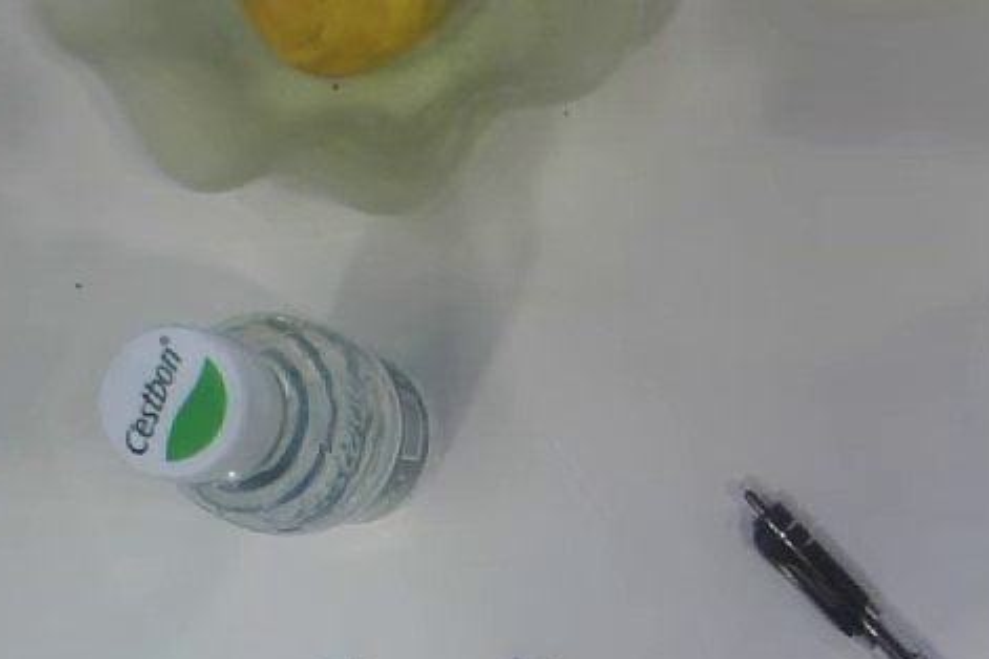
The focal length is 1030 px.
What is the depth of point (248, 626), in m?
0.39
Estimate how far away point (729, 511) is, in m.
0.36
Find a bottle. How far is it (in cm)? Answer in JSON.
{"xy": [282, 429], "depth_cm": 22.2}
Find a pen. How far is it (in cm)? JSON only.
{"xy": [782, 540], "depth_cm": 34.9}
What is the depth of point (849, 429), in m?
0.35
